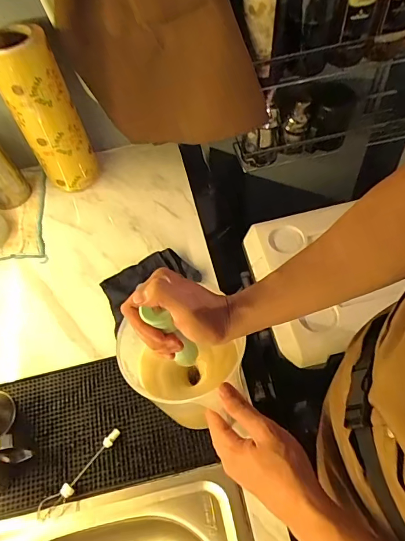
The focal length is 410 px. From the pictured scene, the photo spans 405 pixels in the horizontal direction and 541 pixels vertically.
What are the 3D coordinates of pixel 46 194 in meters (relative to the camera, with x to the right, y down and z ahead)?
(-0.339, -0.165, 0.893)

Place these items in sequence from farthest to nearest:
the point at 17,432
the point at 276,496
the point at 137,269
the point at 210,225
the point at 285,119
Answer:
the point at 210,225 → the point at 285,119 → the point at 137,269 → the point at 17,432 → the point at 276,496

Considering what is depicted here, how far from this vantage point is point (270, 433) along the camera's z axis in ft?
1.287

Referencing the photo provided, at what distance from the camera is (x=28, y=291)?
763 mm

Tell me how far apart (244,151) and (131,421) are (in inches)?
23.01

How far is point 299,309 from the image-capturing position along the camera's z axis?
1.354 ft

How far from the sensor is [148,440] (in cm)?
61.1

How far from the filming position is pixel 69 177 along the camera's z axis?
2.826 feet

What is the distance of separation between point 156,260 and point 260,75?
1.231 feet

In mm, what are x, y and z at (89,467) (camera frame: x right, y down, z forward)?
(-162, 282, 590)

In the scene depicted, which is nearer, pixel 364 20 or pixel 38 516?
pixel 38 516

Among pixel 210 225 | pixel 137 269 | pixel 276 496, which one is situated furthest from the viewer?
pixel 210 225

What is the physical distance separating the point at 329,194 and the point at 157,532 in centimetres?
91.0

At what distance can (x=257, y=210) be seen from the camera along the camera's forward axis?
1.148 meters

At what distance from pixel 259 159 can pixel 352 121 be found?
0.205 m

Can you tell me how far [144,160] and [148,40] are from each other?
0.767ft

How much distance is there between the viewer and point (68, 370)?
677 mm

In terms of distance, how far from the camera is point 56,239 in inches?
32.60

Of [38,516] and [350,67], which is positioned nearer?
[38,516]

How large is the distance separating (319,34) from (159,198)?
412 mm

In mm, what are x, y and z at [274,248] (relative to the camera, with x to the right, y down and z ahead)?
(144, -44, 811)

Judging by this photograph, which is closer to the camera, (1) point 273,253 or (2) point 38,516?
(2) point 38,516

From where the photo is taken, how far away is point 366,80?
2.849 ft
